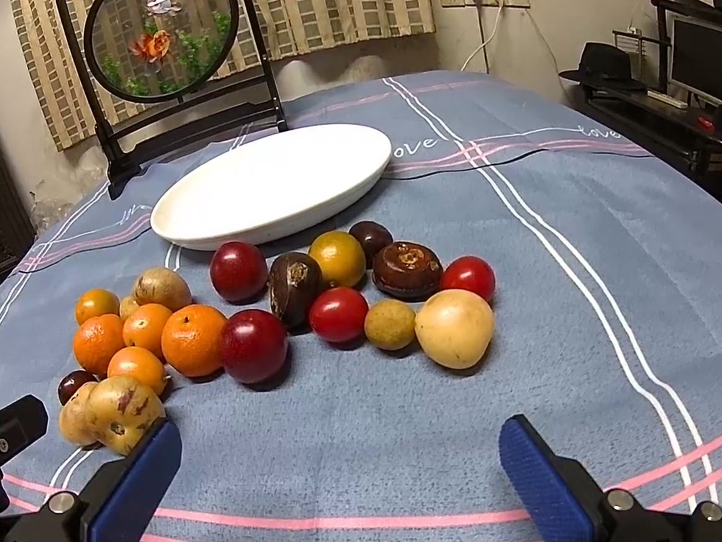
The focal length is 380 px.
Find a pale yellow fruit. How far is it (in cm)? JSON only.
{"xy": [456, 322], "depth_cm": 16.8}
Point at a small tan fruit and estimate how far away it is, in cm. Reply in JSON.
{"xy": [390, 322], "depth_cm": 18.8}
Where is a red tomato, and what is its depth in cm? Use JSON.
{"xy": [338, 311], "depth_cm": 19.9}
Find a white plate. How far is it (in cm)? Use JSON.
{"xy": [280, 185], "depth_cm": 39.4}
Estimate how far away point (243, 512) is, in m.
0.138
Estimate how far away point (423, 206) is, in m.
0.300
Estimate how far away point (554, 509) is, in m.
0.070
